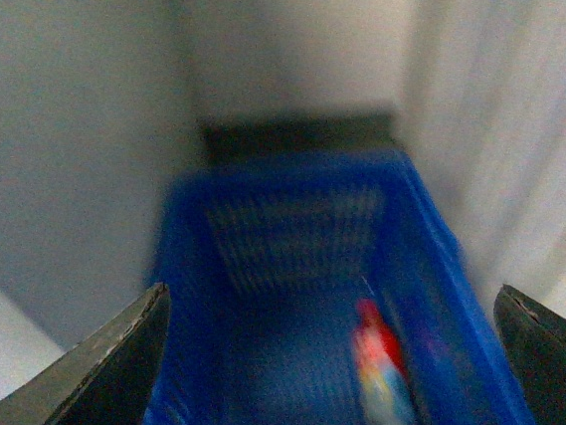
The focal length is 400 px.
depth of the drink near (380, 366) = 53 cm
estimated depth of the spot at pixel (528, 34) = 38 cm
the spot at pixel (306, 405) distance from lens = 54 cm
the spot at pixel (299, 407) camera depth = 54 cm
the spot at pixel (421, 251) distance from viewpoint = 42 cm
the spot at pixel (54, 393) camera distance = 7 cm
